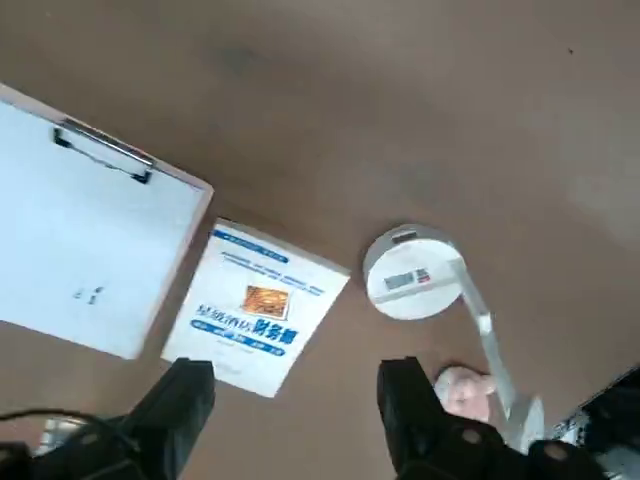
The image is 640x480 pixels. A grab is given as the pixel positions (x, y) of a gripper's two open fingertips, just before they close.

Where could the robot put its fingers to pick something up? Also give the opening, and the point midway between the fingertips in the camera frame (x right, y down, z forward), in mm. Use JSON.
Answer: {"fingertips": [[498, 421], [549, 407]], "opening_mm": 38, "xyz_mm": [148, 125, 282]}

